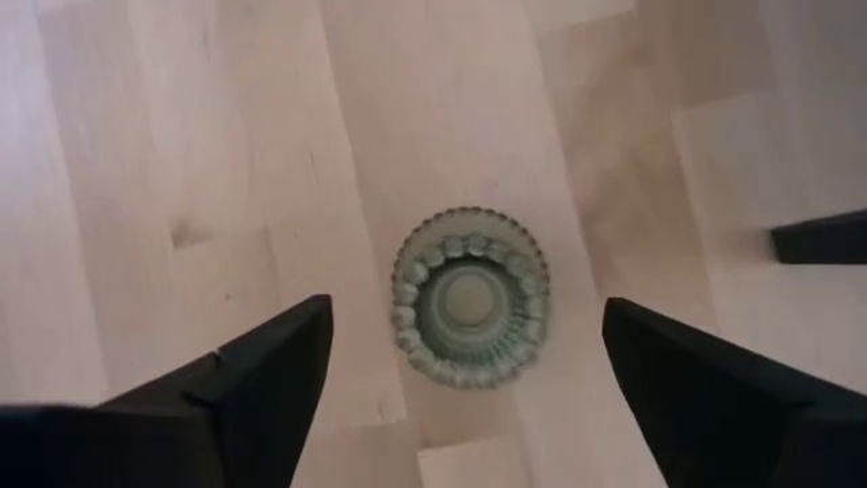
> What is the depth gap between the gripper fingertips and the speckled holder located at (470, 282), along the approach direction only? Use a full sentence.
Projected onto the approach axis, the distance from the fingertips to the speckled holder located at (470, 282) comes to 3.0 inches.
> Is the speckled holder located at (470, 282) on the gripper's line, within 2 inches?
yes
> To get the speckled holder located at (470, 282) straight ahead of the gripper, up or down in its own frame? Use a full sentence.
In the gripper's frame, the vertical direction toward the speckled holder located at (470, 282) is down.
